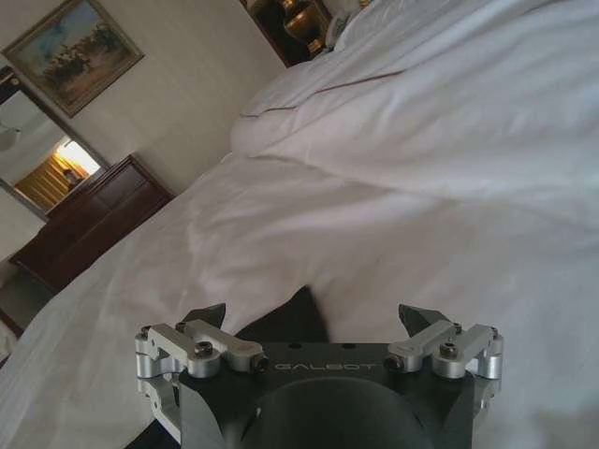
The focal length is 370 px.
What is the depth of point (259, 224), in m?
0.59
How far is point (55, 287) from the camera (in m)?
2.82
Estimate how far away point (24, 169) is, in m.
2.95
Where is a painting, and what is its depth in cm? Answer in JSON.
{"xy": [76, 51], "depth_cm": 290.9}
